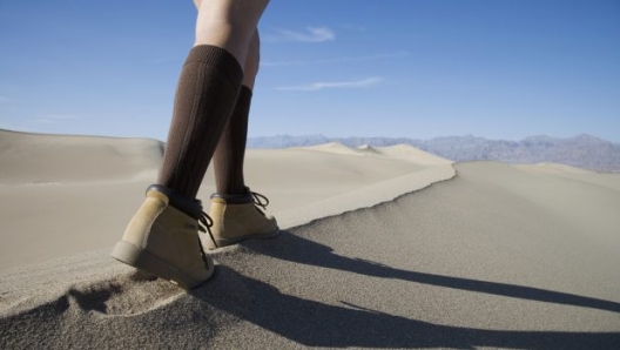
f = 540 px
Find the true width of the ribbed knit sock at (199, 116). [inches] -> 3.8 inches
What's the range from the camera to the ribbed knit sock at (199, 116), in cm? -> 96.8 centimetres
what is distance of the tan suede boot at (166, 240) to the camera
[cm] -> 94.0 centimetres
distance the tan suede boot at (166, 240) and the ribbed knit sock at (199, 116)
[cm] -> 22.4 centimetres
